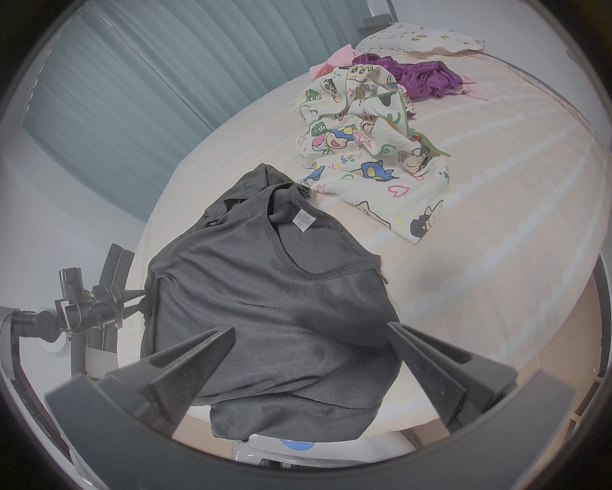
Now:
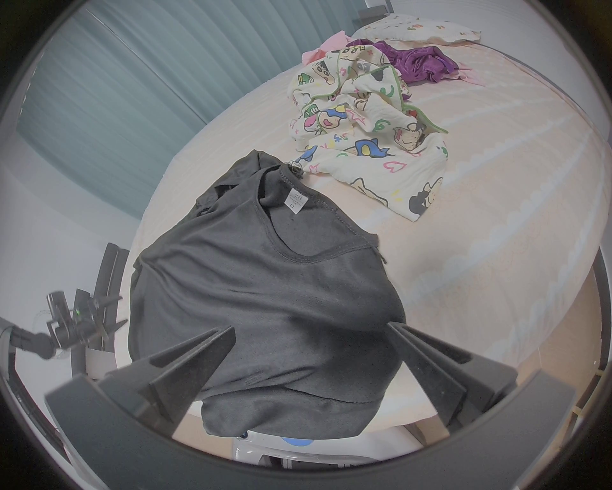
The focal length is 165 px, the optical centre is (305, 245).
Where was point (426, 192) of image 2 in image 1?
[427, 216]
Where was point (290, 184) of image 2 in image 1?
[299, 205]
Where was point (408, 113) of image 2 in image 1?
[413, 138]
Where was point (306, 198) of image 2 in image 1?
[314, 218]
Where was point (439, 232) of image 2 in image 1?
[438, 255]
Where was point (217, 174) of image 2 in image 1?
[225, 185]
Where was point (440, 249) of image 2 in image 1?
[437, 271]
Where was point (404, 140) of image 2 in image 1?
[408, 163]
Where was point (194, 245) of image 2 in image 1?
[203, 255]
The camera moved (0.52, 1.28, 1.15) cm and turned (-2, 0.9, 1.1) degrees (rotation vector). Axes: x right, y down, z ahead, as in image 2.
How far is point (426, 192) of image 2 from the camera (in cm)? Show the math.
In image 1: (427, 216)
Lens distortion: too large to triangulate
Depth by eye ≈ 12.8 cm
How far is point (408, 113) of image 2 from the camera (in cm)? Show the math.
In image 1: (413, 138)
Lens distortion: too large to triangulate
Depth by eye ≈ 12.2 cm
